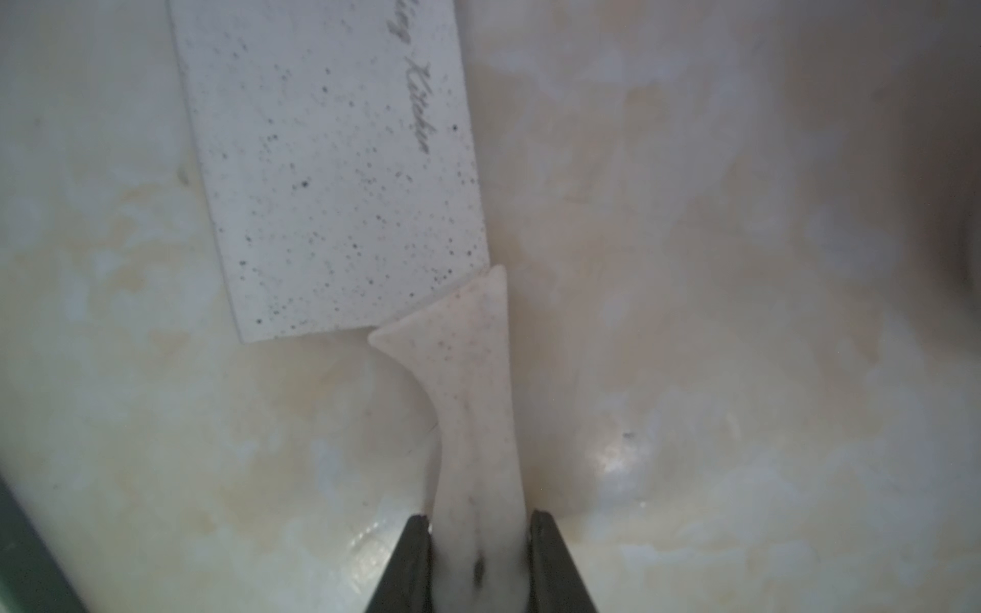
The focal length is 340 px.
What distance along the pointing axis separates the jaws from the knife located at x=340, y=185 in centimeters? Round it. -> 2 cm
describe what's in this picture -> A dark two-finger gripper is at the handle of a pale cleaver-style knife with a speckled blade, over a glossy cream and tan mottled surface.
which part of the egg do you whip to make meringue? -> The whites
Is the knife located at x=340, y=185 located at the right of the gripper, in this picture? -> no
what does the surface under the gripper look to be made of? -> Marble or marble-look material
